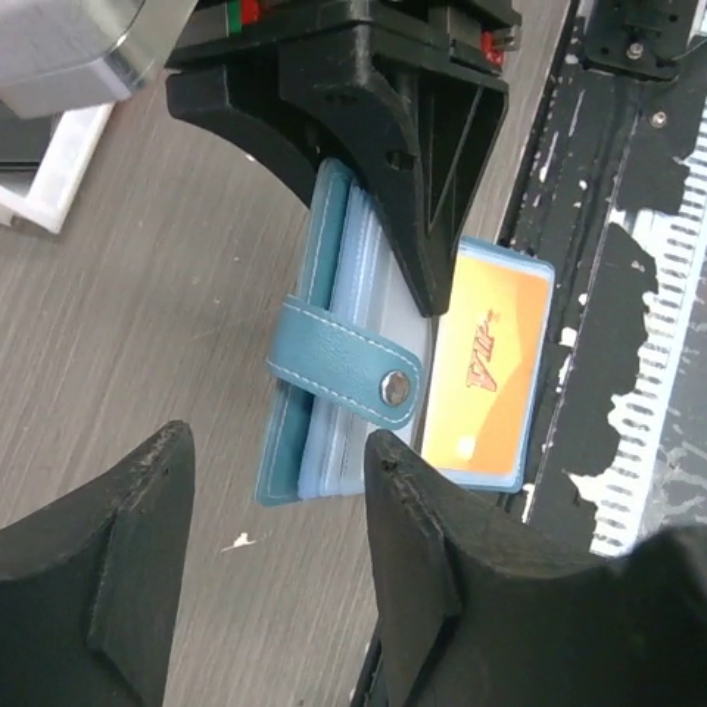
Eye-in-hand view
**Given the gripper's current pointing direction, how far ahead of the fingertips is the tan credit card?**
3 inches

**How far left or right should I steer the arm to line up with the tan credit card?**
right: 3 inches

